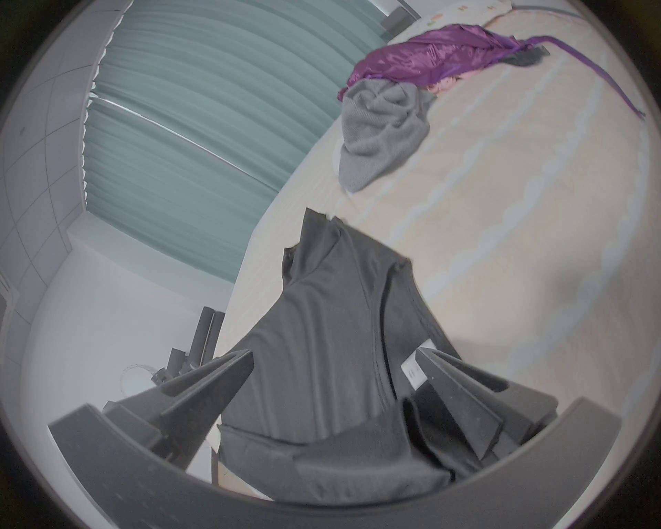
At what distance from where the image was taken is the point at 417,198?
18.1cm

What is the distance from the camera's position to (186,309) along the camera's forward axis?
1.90 m

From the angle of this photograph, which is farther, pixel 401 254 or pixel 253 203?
pixel 253 203

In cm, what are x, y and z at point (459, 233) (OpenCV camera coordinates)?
(11.0, -2.6, 13.0)

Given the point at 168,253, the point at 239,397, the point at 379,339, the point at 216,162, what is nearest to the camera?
the point at 379,339

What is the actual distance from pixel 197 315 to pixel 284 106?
2.52 metres

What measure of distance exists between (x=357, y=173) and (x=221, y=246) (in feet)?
7.24

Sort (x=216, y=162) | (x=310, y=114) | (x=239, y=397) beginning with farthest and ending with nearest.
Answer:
(x=216, y=162) → (x=310, y=114) → (x=239, y=397)

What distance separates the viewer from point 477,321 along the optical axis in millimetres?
97

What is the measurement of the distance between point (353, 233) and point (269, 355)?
0.25 metres

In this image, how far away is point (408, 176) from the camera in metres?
0.21

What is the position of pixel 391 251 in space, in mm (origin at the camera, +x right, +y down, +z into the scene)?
(63, -13, 177)

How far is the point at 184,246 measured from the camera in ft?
6.23

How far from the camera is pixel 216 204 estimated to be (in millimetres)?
1564

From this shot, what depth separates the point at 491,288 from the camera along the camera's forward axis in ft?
0.32

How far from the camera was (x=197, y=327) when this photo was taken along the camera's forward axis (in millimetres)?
1811

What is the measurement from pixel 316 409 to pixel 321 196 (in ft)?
1.37

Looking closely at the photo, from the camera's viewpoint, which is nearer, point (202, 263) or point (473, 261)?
point (473, 261)

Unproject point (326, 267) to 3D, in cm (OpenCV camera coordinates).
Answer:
(-0.5, 0.4, 26.3)

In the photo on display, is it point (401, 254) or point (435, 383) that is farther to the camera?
point (401, 254)

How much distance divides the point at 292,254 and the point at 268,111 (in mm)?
1384

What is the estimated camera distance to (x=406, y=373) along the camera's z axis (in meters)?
0.12

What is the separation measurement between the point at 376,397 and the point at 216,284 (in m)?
2.88
